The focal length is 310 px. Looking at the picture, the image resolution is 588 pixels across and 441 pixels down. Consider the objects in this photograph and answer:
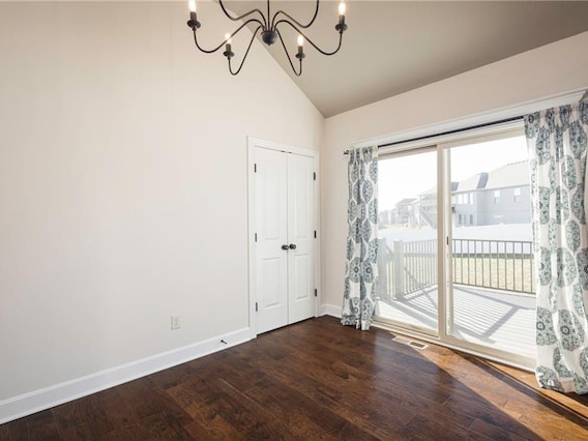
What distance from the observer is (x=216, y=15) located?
3145 millimetres

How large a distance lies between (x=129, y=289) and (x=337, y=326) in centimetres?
231

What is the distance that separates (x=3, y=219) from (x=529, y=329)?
4260 mm

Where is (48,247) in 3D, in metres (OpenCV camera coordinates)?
(-1.77, 0.20, 2.29)

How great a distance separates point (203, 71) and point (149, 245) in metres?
1.75

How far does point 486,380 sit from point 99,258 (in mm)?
3224

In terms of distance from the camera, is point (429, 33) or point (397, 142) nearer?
point (429, 33)

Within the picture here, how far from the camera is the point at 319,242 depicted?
413cm

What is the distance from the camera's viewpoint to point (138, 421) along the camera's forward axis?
2065 mm

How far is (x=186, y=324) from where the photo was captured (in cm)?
295

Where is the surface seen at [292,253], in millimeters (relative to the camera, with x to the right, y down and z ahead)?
(-12, 408, 3832)

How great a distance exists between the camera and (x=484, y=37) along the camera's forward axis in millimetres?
2512

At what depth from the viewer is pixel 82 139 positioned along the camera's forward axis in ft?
7.93

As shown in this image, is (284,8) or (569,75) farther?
(284,8)

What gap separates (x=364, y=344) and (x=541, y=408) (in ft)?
4.92

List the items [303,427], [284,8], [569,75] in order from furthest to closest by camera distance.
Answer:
1. [284,8]
2. [569,75]
3. [303,427]

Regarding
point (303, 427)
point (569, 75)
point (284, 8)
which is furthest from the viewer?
point (284, 8)

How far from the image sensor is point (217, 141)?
316 cm

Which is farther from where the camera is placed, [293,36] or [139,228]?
[293,36]

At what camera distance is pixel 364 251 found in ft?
11.9

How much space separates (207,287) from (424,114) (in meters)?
2.86

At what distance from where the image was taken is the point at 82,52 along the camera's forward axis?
2.41 m

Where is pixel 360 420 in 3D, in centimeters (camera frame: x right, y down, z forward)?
(44, 131, 197)
